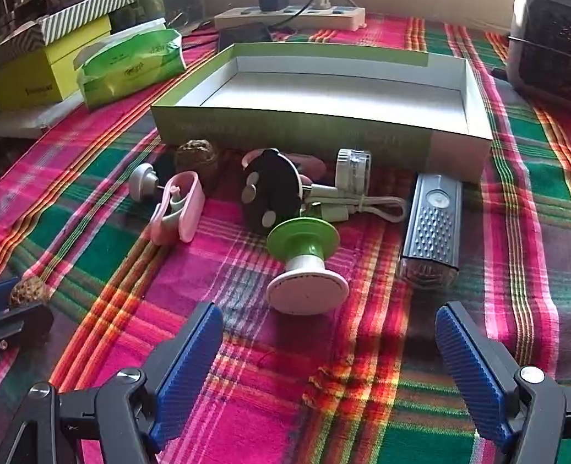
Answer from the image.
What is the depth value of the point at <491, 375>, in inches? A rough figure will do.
3 inches
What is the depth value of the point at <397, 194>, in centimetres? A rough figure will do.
19 centimetres
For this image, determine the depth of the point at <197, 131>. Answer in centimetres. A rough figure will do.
23 centimetres
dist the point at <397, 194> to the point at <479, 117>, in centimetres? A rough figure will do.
8 centimetres
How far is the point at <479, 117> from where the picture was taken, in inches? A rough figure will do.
8 inches
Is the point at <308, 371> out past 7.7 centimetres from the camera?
Yes
